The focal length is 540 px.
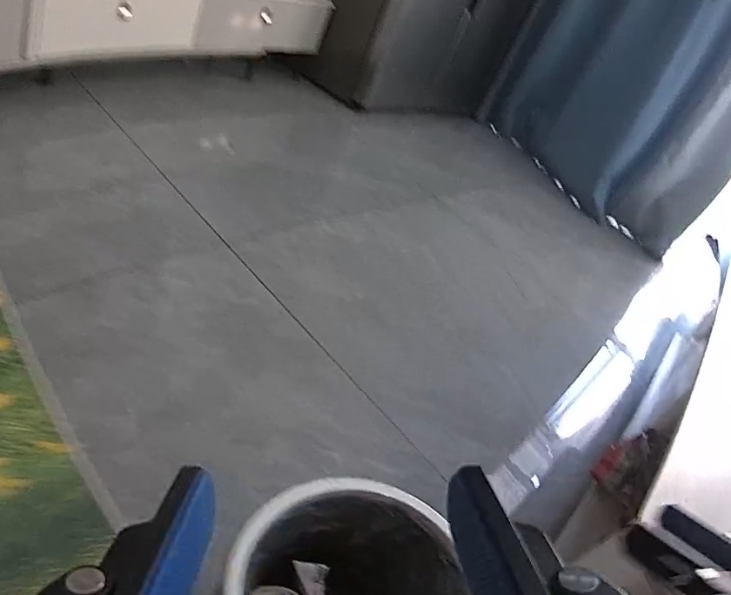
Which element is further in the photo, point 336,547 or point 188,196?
point 188,196

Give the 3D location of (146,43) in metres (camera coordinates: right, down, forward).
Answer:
(-0.689, -0.834, 1.491)

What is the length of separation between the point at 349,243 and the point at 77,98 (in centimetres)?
98.7

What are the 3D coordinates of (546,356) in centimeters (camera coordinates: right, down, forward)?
(45.1, 14.2, 127.7)

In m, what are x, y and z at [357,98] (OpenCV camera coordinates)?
(-0.025, -0.778, 2.000)

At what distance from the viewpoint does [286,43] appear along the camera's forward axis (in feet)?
6.245

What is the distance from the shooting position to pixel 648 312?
5.693 ft

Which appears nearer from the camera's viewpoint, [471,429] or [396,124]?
[471,429]

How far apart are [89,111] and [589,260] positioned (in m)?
1.735

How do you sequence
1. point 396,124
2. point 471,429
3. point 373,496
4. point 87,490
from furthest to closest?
point 396,124, point 471,429, point 373,496, point 87,490

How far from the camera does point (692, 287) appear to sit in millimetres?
2182

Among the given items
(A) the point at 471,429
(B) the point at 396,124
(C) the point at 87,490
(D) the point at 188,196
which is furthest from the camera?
(B) the point at 396,124

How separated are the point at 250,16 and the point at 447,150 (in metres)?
0.922

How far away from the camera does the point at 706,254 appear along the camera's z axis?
266.6 centimetres

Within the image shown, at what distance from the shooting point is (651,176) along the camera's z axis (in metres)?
2.046

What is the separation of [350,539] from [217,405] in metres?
0.375

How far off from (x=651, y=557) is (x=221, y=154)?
1419 mm

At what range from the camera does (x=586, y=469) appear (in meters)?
1.025

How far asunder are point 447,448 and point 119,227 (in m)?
0.796

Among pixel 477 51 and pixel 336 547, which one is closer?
pixel 336 547

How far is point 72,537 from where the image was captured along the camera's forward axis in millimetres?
185

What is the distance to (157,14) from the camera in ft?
4.718

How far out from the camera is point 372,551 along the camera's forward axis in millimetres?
526
